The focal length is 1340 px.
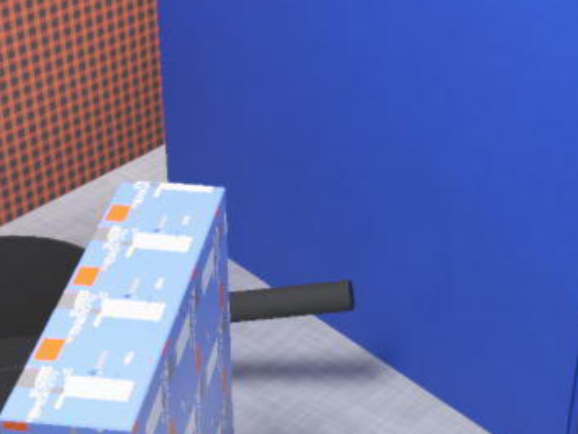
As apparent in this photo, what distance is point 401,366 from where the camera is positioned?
1.030m

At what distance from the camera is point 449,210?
3.029 ft

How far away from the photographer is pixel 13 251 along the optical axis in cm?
103.4

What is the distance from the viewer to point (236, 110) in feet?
3.566

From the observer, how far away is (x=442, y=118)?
2.942 feet

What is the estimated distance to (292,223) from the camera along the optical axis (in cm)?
108.0

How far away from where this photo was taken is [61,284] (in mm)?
1042

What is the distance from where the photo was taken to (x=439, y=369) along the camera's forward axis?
0.994m
